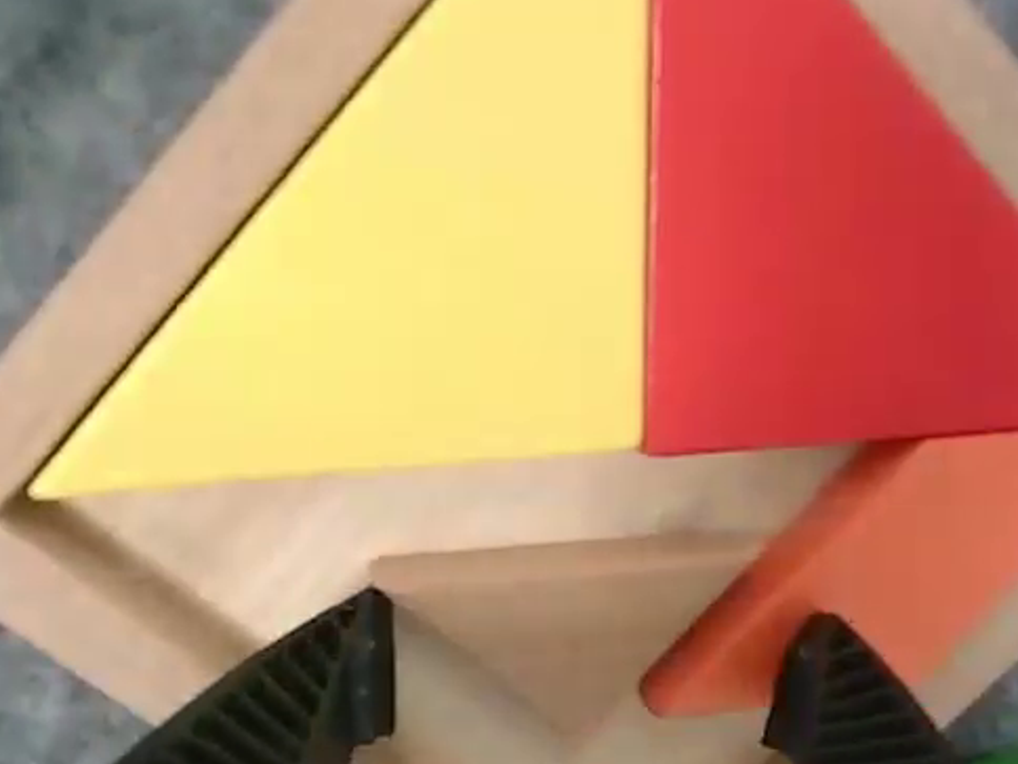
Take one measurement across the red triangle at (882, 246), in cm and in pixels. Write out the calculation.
Real size ≈ 4.5 cm
Endpoints: (882, 43), (882, 436)
Size in pixels = 436 - 43 = 393 px
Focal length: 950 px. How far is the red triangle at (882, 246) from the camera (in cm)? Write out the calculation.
Depth = focal length × real size / size in pixels = 950 × 4.5 / 393 = 10.9 cm
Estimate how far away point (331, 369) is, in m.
0.106
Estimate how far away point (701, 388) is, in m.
0.112
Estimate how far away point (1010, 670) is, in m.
0.140
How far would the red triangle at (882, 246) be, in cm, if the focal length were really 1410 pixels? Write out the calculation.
Depth = focal length × real size / size in pixels = 1410 × 4.5 / 393 = 16.1 cm
